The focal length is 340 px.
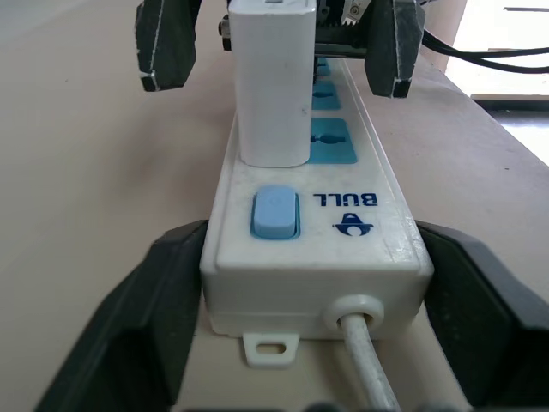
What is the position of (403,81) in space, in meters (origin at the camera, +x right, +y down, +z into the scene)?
(0.037, -0.036, 0.097)

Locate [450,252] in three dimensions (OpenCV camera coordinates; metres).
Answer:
(0.042, 0.011, 0.080)

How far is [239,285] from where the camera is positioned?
0.087 m

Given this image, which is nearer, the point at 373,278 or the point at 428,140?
the point at 373,278

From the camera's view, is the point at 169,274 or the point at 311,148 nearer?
the point at 169,274

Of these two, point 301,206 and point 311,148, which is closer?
point 301,206

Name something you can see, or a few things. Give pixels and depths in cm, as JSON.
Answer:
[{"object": "power strip", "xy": [378, 228], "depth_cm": 9.3}]

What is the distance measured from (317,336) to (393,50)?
8.6cm

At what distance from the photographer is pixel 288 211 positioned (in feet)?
0.304

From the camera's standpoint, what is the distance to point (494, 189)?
163 millimetres

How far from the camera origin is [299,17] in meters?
0.085

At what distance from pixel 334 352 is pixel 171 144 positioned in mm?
138

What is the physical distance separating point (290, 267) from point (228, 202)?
0.030 m

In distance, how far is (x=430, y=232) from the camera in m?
0.091

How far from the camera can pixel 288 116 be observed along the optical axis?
10.3 centimetres

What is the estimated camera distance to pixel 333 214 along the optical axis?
0.322ft

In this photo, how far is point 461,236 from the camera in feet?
0.276

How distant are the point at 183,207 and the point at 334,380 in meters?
0.092
